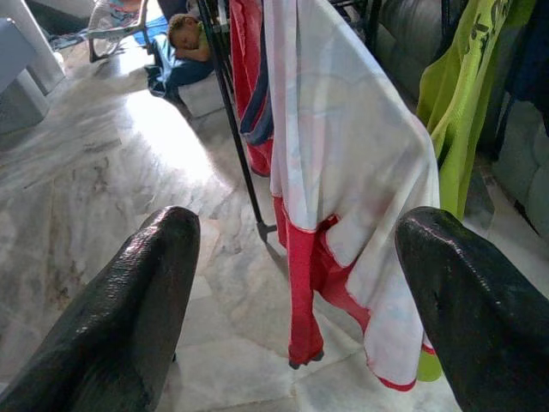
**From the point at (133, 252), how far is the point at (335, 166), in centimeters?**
The real-world distance between the point at (133, 252) and the point at (335, 166) is approximately 24.6 cm.

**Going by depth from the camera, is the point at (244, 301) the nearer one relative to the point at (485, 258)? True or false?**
false

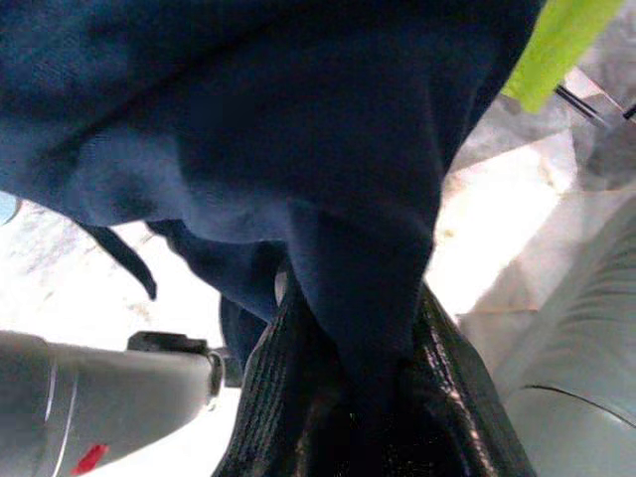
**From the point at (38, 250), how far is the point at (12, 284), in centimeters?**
The real-world distance between the point at (38, 250) and the point at (12, 284) is approximately 8.0 cm.

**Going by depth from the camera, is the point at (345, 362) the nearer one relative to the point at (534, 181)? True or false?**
true

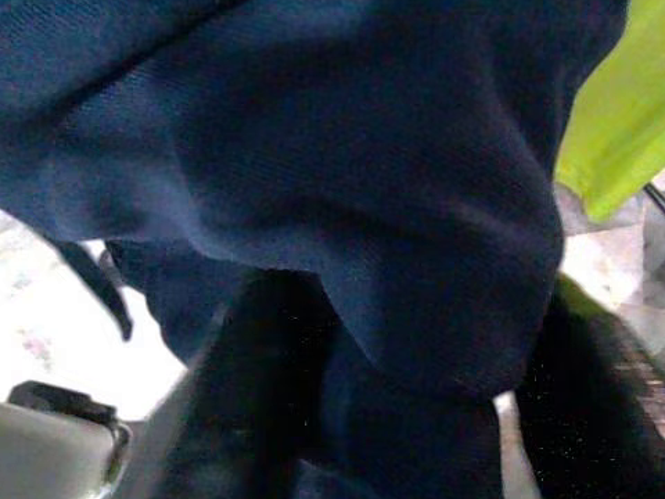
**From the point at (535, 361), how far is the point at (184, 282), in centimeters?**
The real-world distance between the point at (535, 361) and the point at (184, 282) is approximately 7.6 cm.

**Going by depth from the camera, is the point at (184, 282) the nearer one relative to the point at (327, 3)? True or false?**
false

